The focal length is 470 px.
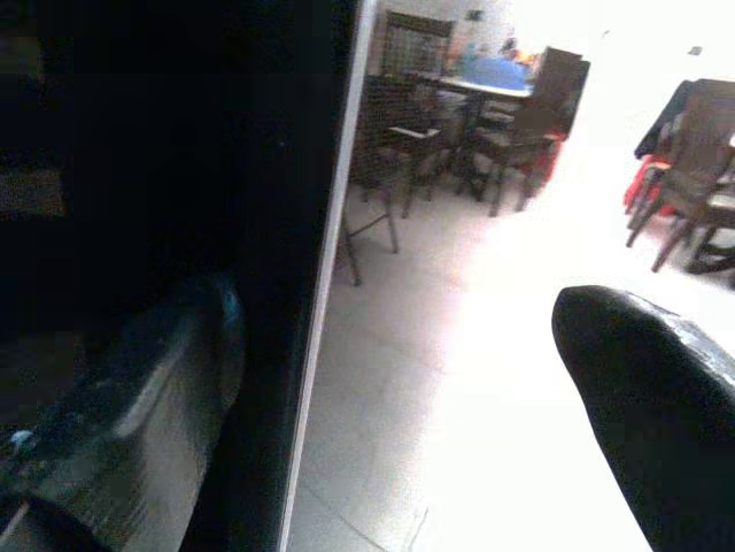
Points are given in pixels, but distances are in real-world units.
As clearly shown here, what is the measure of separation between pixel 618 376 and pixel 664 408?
0.012 meters

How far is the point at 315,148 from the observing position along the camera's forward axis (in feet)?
0.271

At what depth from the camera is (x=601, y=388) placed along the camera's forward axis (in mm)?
84

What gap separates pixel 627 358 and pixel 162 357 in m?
0.072

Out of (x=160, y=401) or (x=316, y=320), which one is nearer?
(x=160, y=401)

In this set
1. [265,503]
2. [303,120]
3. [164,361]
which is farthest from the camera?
[265,503]

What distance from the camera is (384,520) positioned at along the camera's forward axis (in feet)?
2.809

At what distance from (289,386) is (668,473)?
0.071 m

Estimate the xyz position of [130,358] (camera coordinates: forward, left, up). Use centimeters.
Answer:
(5.9, 3.0, -1.1)

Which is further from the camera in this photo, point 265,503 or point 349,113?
point 265,503

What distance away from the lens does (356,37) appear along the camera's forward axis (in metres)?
0.076

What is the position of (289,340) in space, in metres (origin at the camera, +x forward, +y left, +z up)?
(0.098, 0.016, -0.015)

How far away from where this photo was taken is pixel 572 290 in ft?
0.320

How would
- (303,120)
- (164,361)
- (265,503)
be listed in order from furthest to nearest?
(265,503)
(303,120)
(164,361)

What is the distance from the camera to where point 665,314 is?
0.074 m

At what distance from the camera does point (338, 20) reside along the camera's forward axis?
7.5cm

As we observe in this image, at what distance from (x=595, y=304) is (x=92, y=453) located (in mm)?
85

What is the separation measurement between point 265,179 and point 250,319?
0.096ft

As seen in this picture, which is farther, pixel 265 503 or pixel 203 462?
pixel 265 503

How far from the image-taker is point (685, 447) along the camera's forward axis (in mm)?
64

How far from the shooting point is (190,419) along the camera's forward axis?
72 mm

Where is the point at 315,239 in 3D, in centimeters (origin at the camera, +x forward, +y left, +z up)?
(8.9, 1.0, 0.6)

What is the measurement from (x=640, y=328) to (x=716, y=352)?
11mm
